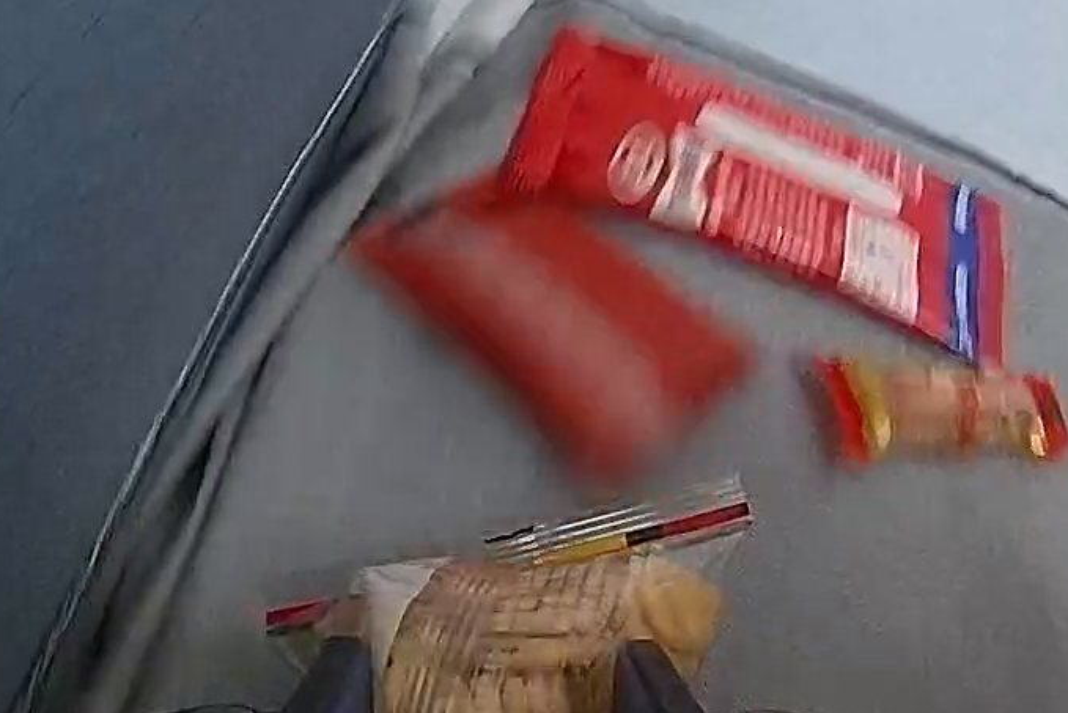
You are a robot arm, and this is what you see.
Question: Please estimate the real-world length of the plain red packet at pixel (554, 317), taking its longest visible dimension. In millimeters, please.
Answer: Approx. 79 millimeters

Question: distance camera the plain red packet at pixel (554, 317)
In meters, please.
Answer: Approx. 0.257 meters

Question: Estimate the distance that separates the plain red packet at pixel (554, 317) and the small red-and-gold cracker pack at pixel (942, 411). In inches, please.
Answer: Approx. 3.8 inches

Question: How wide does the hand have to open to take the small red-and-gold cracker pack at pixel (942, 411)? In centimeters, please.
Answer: Approx. 2.3 centimeters

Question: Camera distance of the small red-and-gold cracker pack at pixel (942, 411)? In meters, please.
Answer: Approx. 0.269 meters

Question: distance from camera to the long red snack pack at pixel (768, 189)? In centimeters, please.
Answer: Approx. 29.1 centimeters

